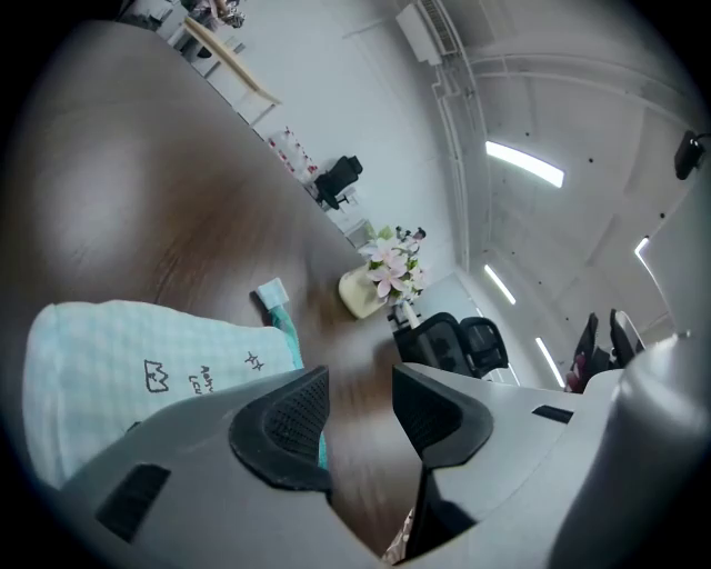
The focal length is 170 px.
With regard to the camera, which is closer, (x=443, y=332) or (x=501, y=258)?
(x=443, y=332)

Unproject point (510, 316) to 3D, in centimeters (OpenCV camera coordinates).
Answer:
(437.0, 95.9, 391.9)

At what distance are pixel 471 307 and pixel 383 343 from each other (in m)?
5.392

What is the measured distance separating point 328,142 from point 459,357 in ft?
10.923

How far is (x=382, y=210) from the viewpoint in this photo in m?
3.472

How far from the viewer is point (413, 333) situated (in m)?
0.781

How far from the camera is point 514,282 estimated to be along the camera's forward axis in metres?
3.864

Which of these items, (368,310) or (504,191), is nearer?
(368,310)

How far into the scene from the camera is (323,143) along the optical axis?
2.316 m

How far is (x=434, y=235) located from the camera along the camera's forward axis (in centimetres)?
428.3

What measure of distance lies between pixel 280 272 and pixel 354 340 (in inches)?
7.65

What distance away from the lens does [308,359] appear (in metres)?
0.194

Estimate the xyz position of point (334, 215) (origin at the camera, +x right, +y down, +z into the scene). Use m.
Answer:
(-0.518, -1.364, 3.181)

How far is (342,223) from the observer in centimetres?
349.2

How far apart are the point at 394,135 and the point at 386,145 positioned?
249mm

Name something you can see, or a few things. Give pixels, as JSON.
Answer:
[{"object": "pouch", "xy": [123, 356]}]

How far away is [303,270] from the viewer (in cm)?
27.8

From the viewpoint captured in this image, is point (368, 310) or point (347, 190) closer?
point (368, 310)
